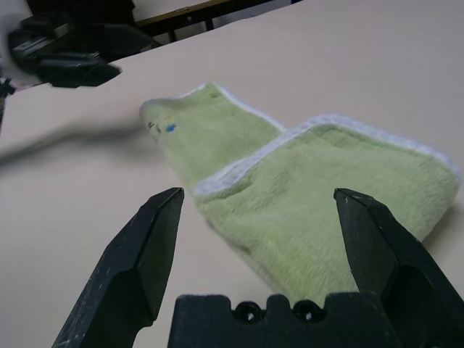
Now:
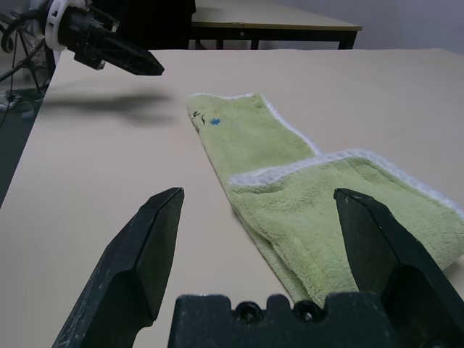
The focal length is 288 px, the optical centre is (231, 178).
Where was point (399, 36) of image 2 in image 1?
out of view
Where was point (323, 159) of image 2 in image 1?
[288, 137]
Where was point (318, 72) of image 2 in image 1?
[272, 36]
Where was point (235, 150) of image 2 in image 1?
[197, 153]
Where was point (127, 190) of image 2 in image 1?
[92, 234]
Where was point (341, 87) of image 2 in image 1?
[299, 45]
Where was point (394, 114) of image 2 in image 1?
[358, 59]
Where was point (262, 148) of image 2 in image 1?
[225, 142]
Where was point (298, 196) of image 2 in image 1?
[267, 188]
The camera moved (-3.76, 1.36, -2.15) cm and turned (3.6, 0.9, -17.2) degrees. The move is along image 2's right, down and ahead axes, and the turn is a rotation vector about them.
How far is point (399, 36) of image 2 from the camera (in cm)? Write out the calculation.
In image 1: out of view, so can't triangulate
Depth ≈ 125.6 cm
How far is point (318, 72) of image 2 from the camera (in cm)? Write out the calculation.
In image 1: (272, 36)
Lens distortion: small
With the camera's turn undone = (272, 36) rotated by (-3.6, -0.9, 17.2) degrees = (303, 75)
Parallax in x = 303 − 318 = -15 px
Pixels from centre = 303 − 231 = 72 px
Depth = (focal length × move right − pixels from centre × move ahead) / parallax = (288 × (-3.76) − 72 × (-2.15)) / (-15) = (-1082.88 − (-154.8)) / (-15) = -928.08 / (-15) = 61.9 cm
